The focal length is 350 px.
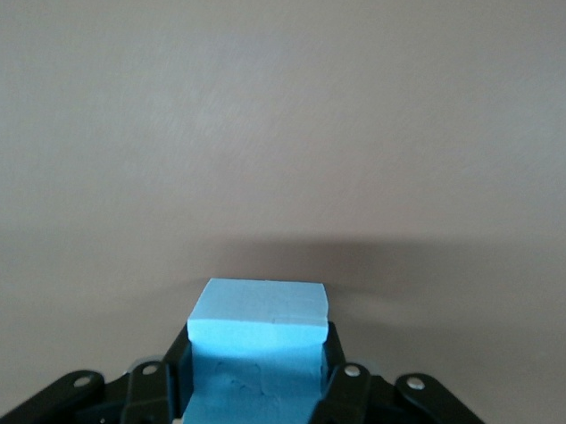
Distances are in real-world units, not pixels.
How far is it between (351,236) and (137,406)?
13.0 cm

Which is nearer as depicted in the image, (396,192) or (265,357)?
(265,357)

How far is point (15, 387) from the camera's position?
0.198m

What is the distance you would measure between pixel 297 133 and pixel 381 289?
0.098 metres

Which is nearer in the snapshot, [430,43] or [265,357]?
[265,357]

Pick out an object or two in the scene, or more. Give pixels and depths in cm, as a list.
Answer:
- blue block [257, 341]: 13.6 cm

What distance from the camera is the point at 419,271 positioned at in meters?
0.191

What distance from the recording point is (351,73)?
0.602 ft

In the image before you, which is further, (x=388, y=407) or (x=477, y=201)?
(x=477, y=201)

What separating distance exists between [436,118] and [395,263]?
0.082 meters

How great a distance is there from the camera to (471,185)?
18.7 cm

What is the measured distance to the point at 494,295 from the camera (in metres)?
0.192

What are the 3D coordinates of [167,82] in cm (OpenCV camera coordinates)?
(-6.2, -6.9, 18.5)

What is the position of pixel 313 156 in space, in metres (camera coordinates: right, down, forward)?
(0.017, -0.030, 0.187)

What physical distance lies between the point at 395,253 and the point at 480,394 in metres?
0.098

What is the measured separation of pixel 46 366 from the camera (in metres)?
0.197

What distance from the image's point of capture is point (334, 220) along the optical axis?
189 mm

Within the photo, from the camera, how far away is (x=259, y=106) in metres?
0.185
